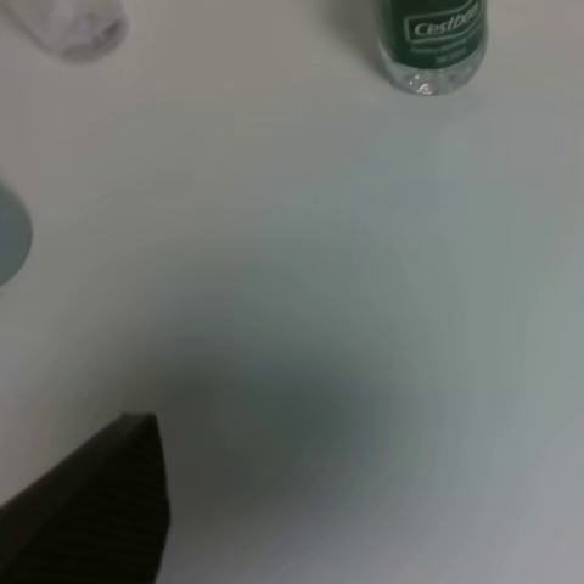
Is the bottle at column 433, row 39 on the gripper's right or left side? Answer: right
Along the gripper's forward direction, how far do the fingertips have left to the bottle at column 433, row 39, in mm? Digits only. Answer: 296
